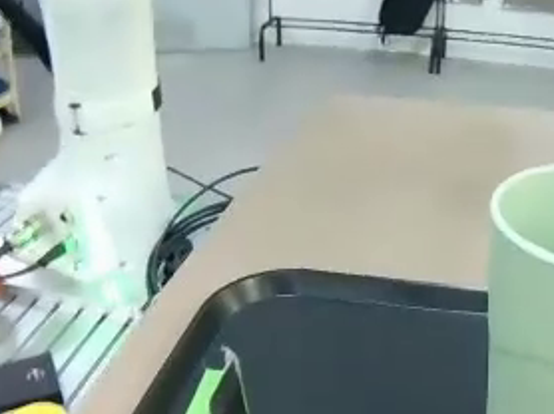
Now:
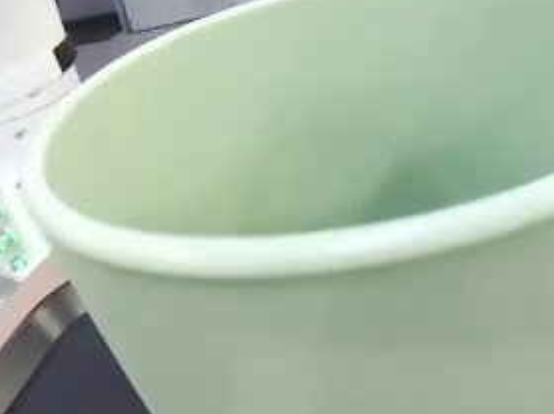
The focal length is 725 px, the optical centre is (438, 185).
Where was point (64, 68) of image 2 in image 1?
[156, 108]
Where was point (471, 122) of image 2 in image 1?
out of view
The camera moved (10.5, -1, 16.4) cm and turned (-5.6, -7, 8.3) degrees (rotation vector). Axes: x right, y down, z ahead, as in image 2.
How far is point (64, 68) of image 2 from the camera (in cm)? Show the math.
Same point in image 1: (156, 108)
Lens distortion: too large to triangulate
Depth by eye ≈ 56.5 cm
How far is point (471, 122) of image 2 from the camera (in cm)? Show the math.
Same point in image 1: out of view, so can't triangulate
Depth by eye ≈ 12.4 cm
